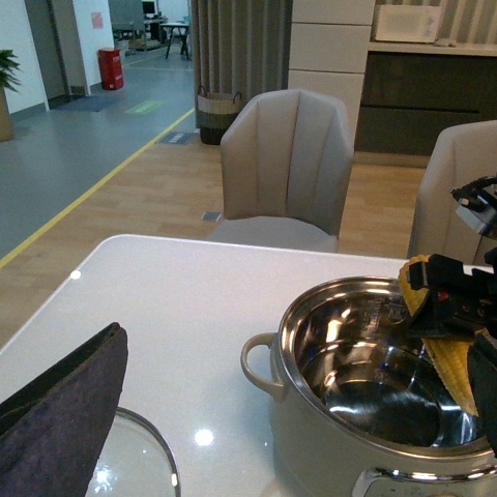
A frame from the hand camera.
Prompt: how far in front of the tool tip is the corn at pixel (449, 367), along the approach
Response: 13.7 centimeters

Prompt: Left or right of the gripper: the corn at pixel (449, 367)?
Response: right

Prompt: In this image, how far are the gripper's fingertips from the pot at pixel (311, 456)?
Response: 30.8 centimeters

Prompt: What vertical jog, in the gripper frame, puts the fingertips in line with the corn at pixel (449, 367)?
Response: 14.7 centimeters down

